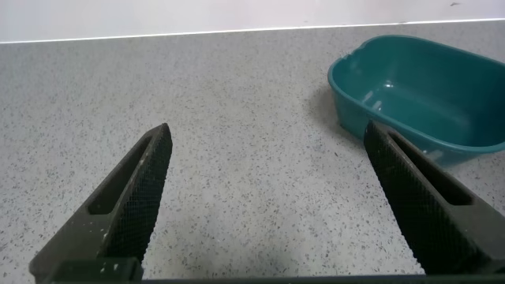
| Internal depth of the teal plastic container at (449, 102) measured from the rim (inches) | 3.0 |
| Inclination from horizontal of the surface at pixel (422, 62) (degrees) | 72 |
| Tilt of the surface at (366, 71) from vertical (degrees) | 25 |
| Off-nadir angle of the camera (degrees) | 44 |
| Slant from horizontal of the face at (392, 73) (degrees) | 69 |
